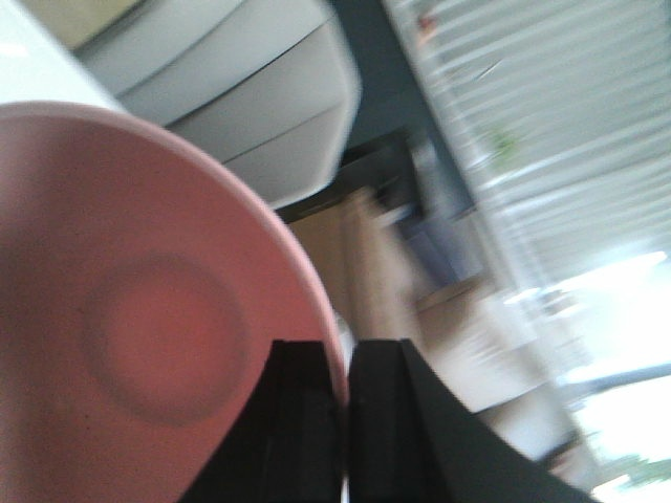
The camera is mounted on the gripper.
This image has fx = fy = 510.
I'm checking: the spot at [86, 366] further than 0.33 m from the camera?
=> no
From the camera's point of view, is the spot at [196, 216] or the spot at [130, 85] farther away?
=> the spot at [130, 85]
Give me the range from the camera to the spot at [262, 398]. [meters] Roughly is fine.
=> 0.09 m
Which is closer to where the photo was taken from, the spot at [236, 34] or the spot at [112, 482]?
=> the spot at [112, 482]
Tell me the distance between the camera and the spot at [94, 196]. [meters] Roughly is fine.
=> 0.15 m
